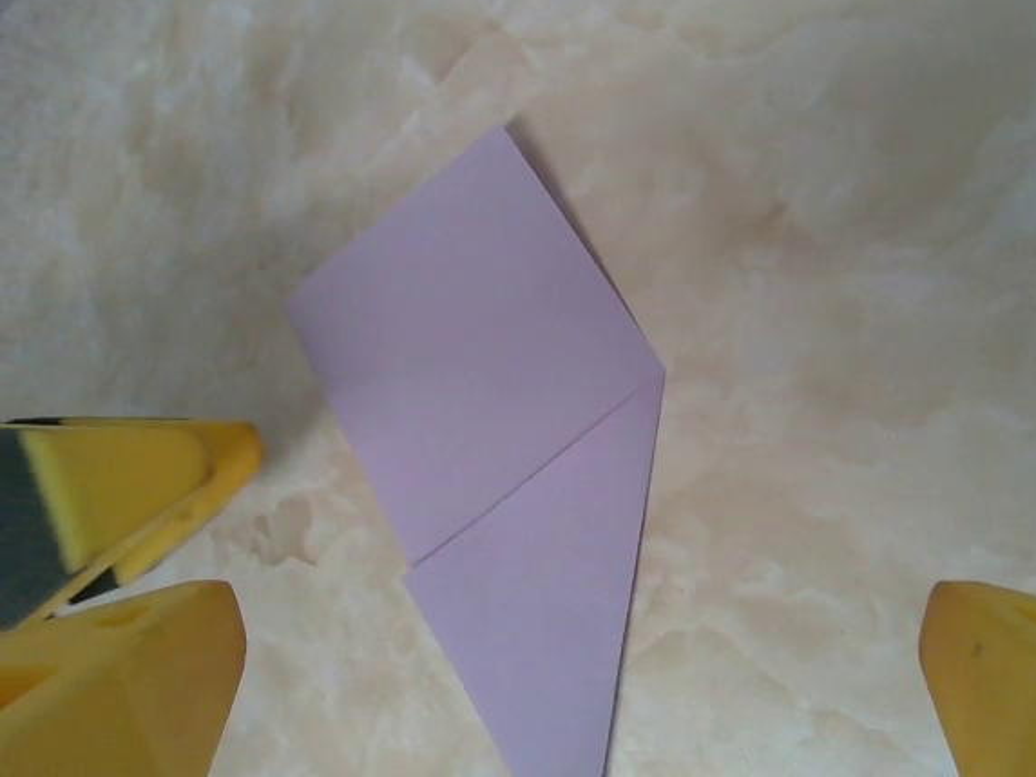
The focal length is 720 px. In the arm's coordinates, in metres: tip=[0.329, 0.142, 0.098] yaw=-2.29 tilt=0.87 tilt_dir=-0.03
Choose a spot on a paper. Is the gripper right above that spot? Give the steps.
Paper: pixel (493, 379)
Where the gripper would land: (813, 559)
Gap right in the image ≈ -0.097 m
Gap up in the image ≈ 0.050 m
Image right, in the arm's axes = (cos(yaw), sin(yaw)) = (cos(-2.29), sin(-2.29)) = (-0.659, -0.752)
Image up, in the arm's axes = (-sin(yaw), cos(yaw)) = (0.752, -0.659)
Move = gap right · image right + gap up · image up = -0.097 · (-0.659, -0.752) + 0.050 · (0.752, -0.659) = (0.102, 0.040) m
Goal = tip + move = (0.329, 0.142) + (0.102, 0.040) = (0.431, 0.182) m
Distance to move = √(0.102² + 0.040²) = 0.110 m
Lined up (within 0.02 m)? 0.110 ≥ 0.02, so no
